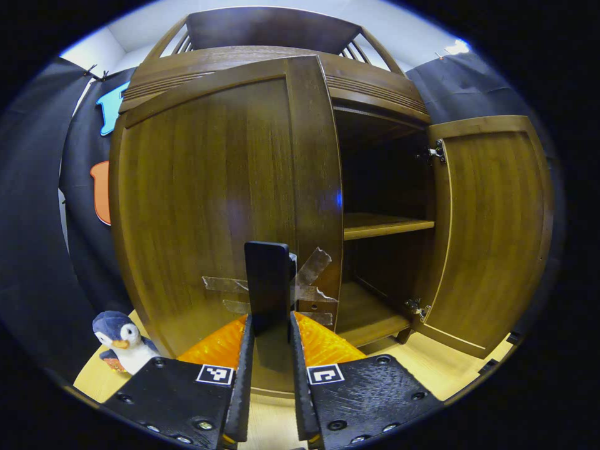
Euclidean point (207, 162)–point (305, 233) (centimeters): 10
Euclidean point (426, 142)–point (127, 309) (centimeters): 116
Euclidean point (297, 141)–point (145, 219) (centimeters): 17
point (297, 141) camera depth (centimeters): 13
